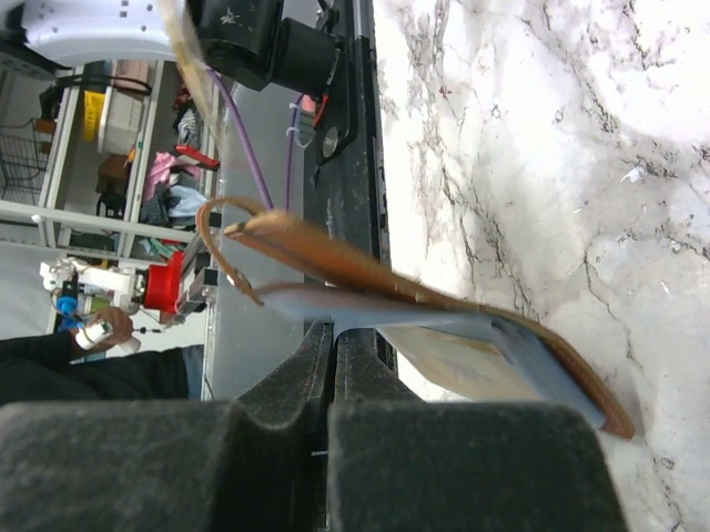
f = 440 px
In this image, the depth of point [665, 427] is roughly 0.156 m.
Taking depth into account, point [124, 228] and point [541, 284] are 2.056 m apart.
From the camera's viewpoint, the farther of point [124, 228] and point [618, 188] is point [124, 228].
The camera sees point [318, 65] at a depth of 0.427 m.
